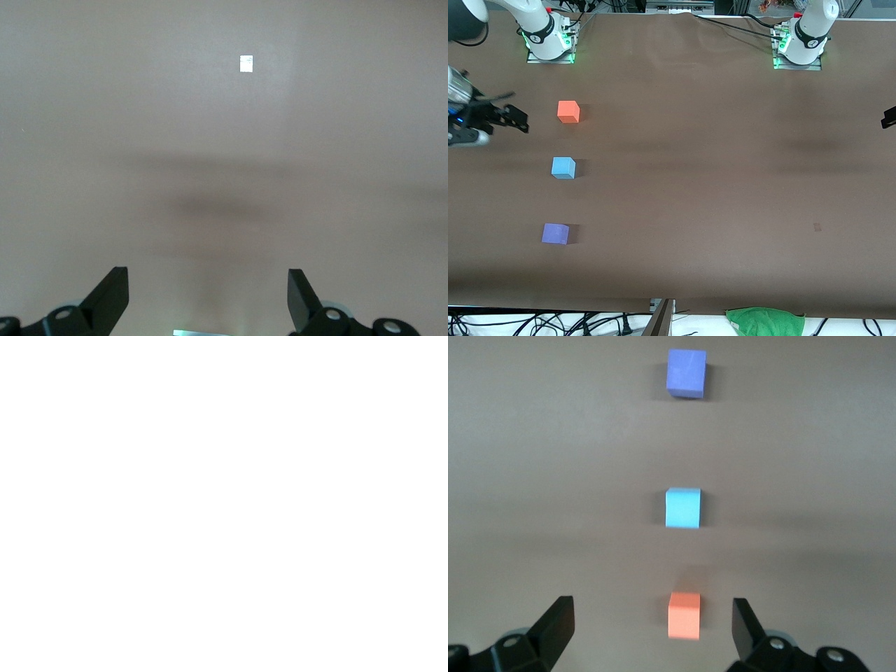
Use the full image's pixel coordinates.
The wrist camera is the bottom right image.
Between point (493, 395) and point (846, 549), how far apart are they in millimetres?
752

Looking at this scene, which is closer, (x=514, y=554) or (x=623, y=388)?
(x=623, y=388)

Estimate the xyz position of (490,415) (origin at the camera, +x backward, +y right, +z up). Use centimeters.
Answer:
(-53.8, -36.6, 17.8)

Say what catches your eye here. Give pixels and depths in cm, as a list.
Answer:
- orange block [683,616]: 51.4 cm

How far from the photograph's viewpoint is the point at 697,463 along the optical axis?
0.515 metres

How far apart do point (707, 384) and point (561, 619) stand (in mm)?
462

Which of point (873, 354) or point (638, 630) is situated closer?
point (873, 354)

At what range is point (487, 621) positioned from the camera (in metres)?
0.636

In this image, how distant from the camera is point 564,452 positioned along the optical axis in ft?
1.762

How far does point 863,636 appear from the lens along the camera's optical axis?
54.5cm

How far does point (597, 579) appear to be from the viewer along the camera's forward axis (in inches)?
23.04

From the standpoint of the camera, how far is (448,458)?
0.564 meters

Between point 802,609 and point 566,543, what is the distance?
0.511 m

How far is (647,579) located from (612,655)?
0.699 ft

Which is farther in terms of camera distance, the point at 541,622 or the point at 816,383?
the point at 816,383

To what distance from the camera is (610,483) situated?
21.27 inches

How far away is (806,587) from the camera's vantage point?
1.769 feet

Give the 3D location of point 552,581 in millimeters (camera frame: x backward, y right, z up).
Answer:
(-597, -268, -169)
